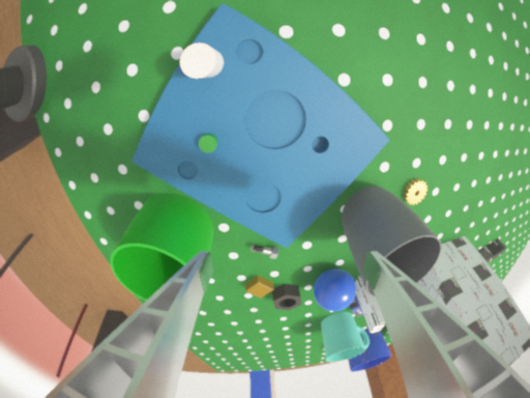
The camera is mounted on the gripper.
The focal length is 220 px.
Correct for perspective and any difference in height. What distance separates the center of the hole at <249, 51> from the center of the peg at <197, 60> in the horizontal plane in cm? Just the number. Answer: 3.1
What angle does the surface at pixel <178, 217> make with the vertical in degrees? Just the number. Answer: 0
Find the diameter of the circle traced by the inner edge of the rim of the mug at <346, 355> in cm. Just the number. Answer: 7.0
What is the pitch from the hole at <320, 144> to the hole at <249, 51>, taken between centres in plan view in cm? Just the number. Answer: 9.4
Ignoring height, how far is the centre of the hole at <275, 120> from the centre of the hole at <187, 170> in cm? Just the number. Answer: 8.6
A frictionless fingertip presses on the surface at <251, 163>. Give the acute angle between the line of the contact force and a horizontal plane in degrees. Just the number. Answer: 90
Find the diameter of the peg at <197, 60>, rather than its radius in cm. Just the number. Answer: 2.2
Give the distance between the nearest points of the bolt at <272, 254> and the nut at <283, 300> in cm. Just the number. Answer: 6.4
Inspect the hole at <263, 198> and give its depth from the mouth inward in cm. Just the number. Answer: 0.3
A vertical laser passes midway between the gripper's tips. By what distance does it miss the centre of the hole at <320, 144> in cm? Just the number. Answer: 5.3
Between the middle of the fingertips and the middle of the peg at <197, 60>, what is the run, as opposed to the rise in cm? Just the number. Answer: 11.7
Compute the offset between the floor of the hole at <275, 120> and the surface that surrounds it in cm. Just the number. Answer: 0.4
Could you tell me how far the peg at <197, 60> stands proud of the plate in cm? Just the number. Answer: 3.4
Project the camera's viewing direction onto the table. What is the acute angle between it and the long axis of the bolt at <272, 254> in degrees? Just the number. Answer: 66
